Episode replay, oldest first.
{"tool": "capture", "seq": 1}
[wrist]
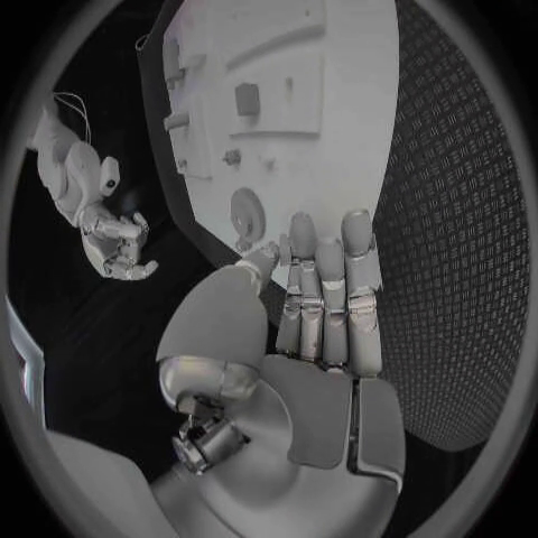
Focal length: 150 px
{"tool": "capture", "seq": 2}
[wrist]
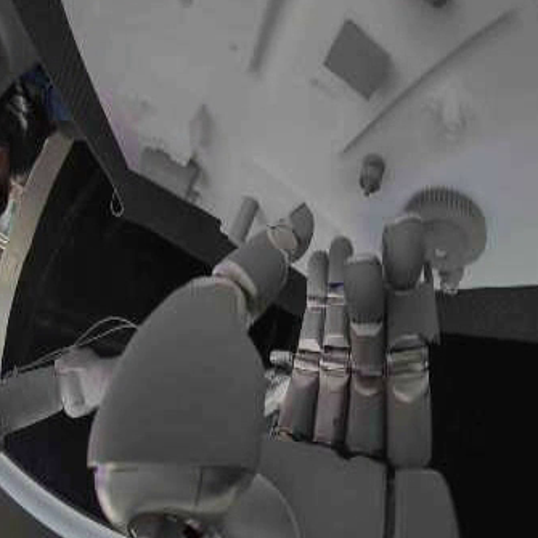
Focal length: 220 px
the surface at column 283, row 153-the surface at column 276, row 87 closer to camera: The surface at column 276, row 87
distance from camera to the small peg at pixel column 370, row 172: 4.7 inches
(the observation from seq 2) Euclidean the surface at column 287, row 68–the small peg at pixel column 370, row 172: 2.6 inches
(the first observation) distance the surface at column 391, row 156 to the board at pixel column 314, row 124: 2.3 inches
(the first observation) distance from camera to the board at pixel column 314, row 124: 3.5 inches
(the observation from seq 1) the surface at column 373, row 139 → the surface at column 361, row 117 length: 0.6 inches
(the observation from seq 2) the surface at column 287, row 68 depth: 3.9 inches
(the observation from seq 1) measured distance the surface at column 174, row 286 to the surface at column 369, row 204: 47.5 inches
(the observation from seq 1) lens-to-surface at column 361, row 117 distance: 2.8 inches
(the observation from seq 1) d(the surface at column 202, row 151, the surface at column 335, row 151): 7.8 inches
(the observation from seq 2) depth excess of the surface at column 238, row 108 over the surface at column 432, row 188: 1.0 inches
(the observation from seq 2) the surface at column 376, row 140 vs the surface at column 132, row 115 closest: The surface at column 376, row 140
